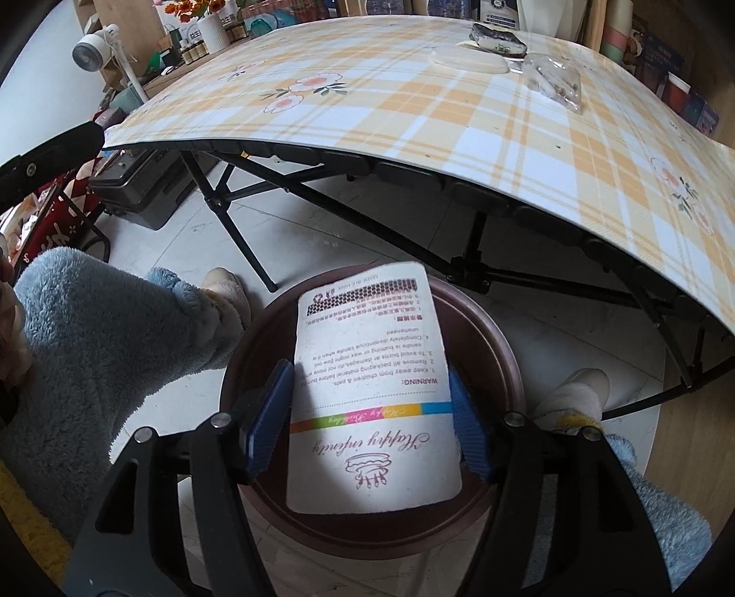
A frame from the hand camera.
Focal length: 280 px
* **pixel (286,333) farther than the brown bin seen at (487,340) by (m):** 0.055
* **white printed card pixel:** (372,404)
